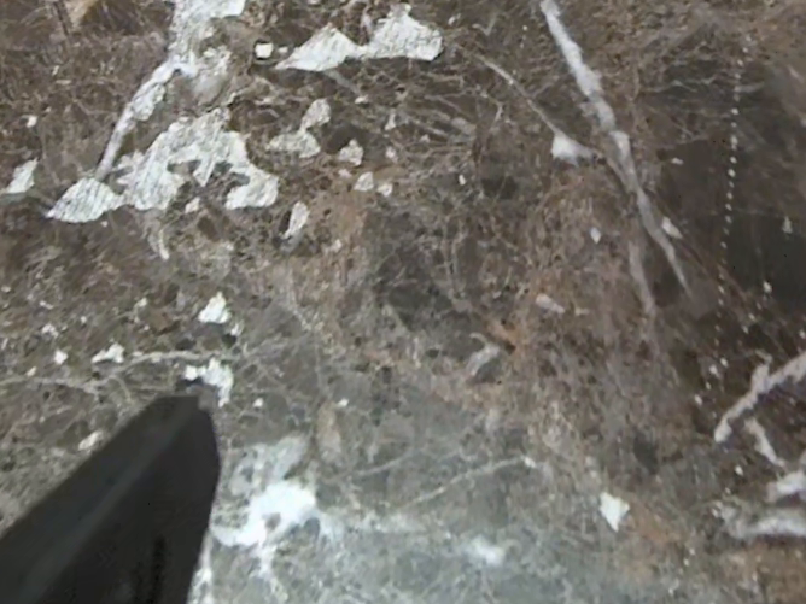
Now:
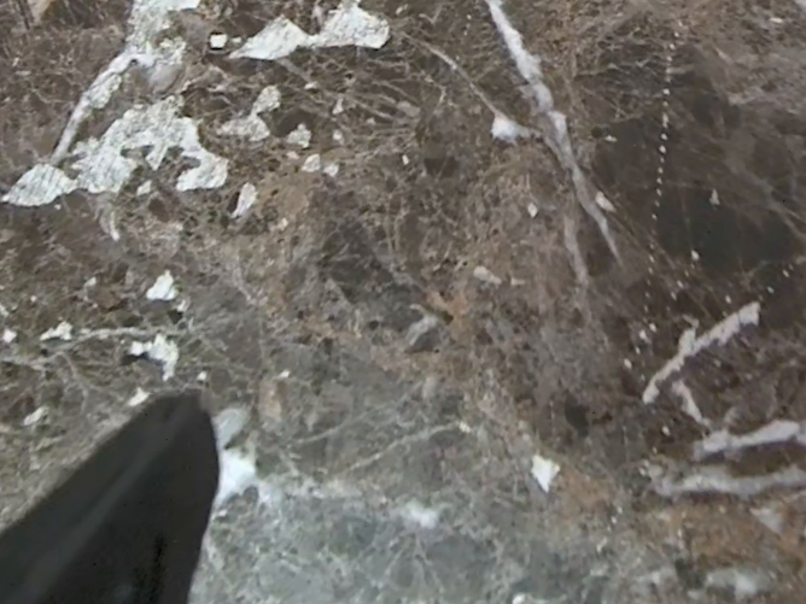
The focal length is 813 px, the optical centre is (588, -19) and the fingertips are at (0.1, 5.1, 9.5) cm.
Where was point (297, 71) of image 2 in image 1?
[346, 84]
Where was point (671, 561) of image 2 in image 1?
out of view
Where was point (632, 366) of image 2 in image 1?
[703, 402]
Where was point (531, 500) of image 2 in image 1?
[600, 540]
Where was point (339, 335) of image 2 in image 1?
[398, 364]
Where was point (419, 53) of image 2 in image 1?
[473, 66]
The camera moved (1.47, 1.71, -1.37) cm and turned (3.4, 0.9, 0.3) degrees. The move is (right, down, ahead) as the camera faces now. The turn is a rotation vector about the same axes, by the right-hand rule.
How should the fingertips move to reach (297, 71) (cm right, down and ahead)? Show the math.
Match in image 1: (346, 84)
Lens distortion: small
With the camera's turn undone = (346, 84) rotated by (-3.4, -0.9, -0.3) degrees = (330, 135)
Disparity in y = 135 − 71 = 64 px
Pixels from centre = 135 − (-19) = 154 px
Depth = (focal length × move down − pixels from centre × move ahead) / disparity = (813 × 1.71 − 154 × (-1.37)) / 64 = (1390.23 − (-210.98)) / 64 = 1601.21 / 64 = 25.0 cm
Right of the camera ≈ -9.0 cm
Down from the camera ≈ 2.6 cm
From the fingertips = (right, down, depth) − fingertips = (-9.0, 2.6, 25.0) − (0.1, 5.1, 9.5) = (-9.1, -2.5, 15.5) cm
Would the fingertips close on that exact spot? no
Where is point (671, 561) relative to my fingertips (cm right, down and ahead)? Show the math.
Match in image 1: out of view, so can't triangulate
Depth ≈ 19.9 cm
Right of the camera ≈ 2.0 cm
Down from the camera ≈ 13.3 cm
From the fingertips = (right, down, depth) − fingertips = (2.0, 13.3, 19.9) − (0.1, 5.1, 9.5) = (1.9, 8.2, 10.4) cm
Would the fingertips close on that exact spot? no
